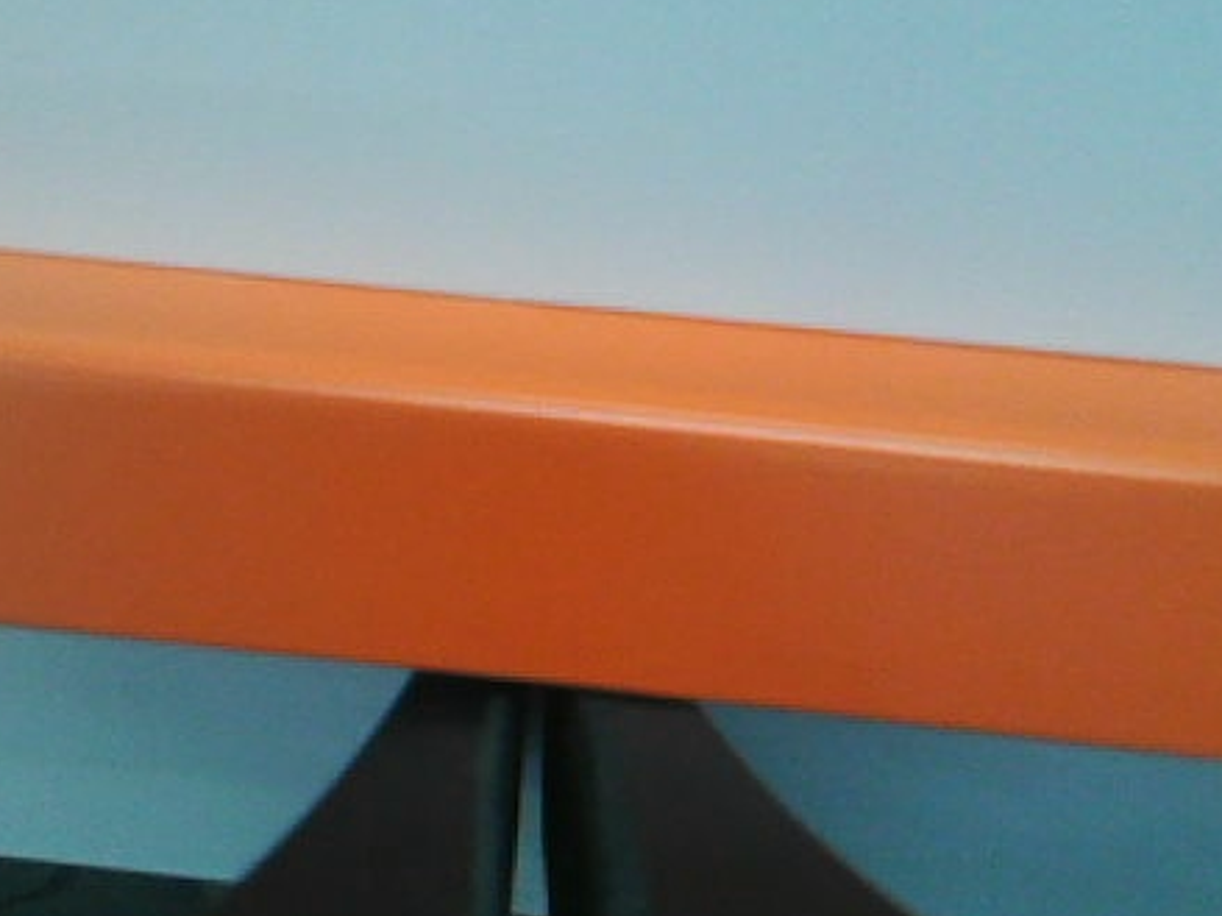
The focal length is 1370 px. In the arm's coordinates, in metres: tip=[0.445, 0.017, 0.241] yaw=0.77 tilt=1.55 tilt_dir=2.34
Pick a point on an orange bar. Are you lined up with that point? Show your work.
Orange bar: at (1156, 558)
Going straight down, the gripper lands at: (544, 679)
Offset right in the image ≈ 0.039 m
Offset up in the image ≈ -0.022 m (measured in the arm's xy plane; from this camera angle, the point appears above the landing spot)
Image right, in the arm's axes = (cos(yaw), sin(yaw)) = (cos(0.77), sin(0.77)) = (0.718, 0.696)
Image up, in the arm's axes = (-sin(yaw), cos(yaw)) = (-0.696, 0.718)
Move = offset right × image right + offset up × image up = 0.039 × (0.718, 0.696) + (-0.022) × (-0.696, 0.718) = (0.043, 0.011) m
Target = tip + move = (0.445, 0.017) + (0.043, 0.011) = (0.488, 0.028) m
Length of the move = √(0.043² + 0.011²) = 0.044 m
Lined up (within 0.02 m)? 0.044 ≥ 0.02, so no
